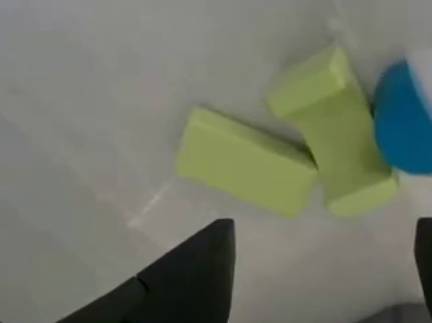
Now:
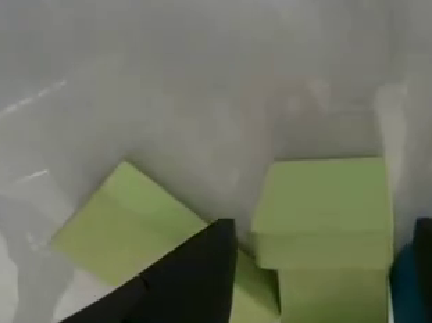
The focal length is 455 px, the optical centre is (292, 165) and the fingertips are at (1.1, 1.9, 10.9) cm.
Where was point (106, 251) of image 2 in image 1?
[213, 166]
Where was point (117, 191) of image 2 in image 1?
[199, 122]
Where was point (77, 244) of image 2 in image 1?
[193, 167]
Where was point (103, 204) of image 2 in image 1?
[194, 132]
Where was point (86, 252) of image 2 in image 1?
[202, 170]
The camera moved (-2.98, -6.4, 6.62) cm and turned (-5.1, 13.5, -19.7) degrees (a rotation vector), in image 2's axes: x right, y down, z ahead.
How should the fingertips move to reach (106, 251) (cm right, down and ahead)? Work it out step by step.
Same point in image 1: (213, 166)
Lens distortion: small
Corrected for the turn = (213, 166) rotated by (5.1, -13.5, 19.7) degrees = (109, 76)
Shift in y = 76 - 251 = -175 px
Pixels from centre = 76 - 165 = -89 px
Depth = (focal length · move down - pixels from centre · move ahead) / shift = (455 · (-6.4) - (-89) · 6.62) / (-175) = (-2912 - (-589.18)) / (-175) = -2322.82 / (-175) = 13.3 cm
Right of the camera = (x - centre x) · depth / focal length = (106 - 292) · 13.3 / 455 = -5.4 cm
Down from the camera = (y - centre y) · depth / focal length = (251 - 165) · 13.3 / 455 = 2.5 cm
Offset = (right, down, depth) - fingertips = (-5.4, 2.5, 13.3) - (1.1, 1.9, 10.9) = (-6.5, 0.6, 2.4) cm
Between the fingers? no
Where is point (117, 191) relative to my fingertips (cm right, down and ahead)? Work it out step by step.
Same point in image 1: (199, 122)
Lens distortion: small
Corrected for the turn = (199, 122) rotated by (5.1, -13.5, 19.7) degrees = (109, 25)
Shift in y = 25 - 191 = -166 px
Pixels from centre = 25 - 165 = -140 px
Depth = (focal length · move down - pixels from centre · move ahead) / shift = (455 · (-6.4) - (-140) · 6.62) / (-166) = (-2912 - (-926.8)) / (-166) = -1985.2 / (-166) = 12.0 cm
Right of the camera = (x - centre x) · depth / focal length = (117 - 292) · 12.0 / 455 = -4.6 cm
Down from the camera = (y - centre y) · depth / focal length = (191 - 165) · 12.0 / 455 = 0.7 cm
Offset = (right, down, depth) - fingertips = (-4.6, 0.7, 12.0) - (1.1, 1.9, 10.9) = (-5.7, -1.2, 1.1) cm
Between the fingers? no
